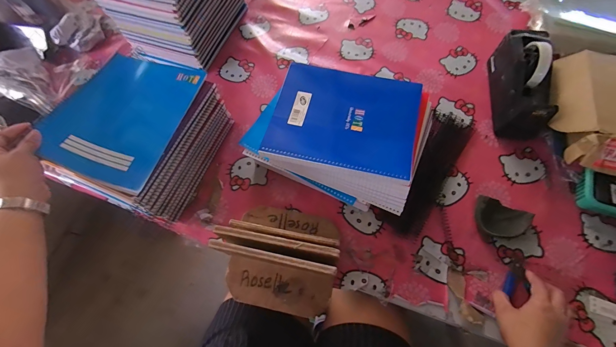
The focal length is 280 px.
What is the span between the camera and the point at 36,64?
710mm

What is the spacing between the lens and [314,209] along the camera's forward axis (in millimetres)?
560

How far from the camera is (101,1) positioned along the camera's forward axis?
60.8 centimetres

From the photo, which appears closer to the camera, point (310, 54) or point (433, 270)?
point (433, 270)

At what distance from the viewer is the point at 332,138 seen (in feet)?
1.620

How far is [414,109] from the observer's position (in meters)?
0.506

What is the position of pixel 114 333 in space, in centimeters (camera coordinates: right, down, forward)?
(-80.4, 66.1, 118.2)

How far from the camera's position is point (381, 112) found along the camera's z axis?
0.509 meters

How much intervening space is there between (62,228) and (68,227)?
0.019m

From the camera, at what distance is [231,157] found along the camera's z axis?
1.988 ft

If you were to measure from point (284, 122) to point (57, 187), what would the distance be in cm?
105.1

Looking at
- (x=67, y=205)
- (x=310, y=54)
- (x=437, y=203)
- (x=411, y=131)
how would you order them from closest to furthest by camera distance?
(x=411, y=131) → (x=437, y=203) → (x=310, y=54) → (x=67, y=205)

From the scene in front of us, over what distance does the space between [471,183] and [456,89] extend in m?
0.226

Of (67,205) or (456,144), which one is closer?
(456,144)

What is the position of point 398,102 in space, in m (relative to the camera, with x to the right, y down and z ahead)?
(0.163, -0.129, 0.515)

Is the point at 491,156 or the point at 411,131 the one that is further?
the point at 491,156

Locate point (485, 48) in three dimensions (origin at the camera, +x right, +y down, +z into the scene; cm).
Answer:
(42.4, -29.9, 68.0)

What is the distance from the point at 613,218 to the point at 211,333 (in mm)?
748

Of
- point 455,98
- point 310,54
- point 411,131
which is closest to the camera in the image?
point 411,131

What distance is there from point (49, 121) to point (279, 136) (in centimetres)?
36.7

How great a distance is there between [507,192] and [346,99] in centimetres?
35.8

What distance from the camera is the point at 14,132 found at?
16.70 inches

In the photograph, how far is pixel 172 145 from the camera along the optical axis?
493 millimetres
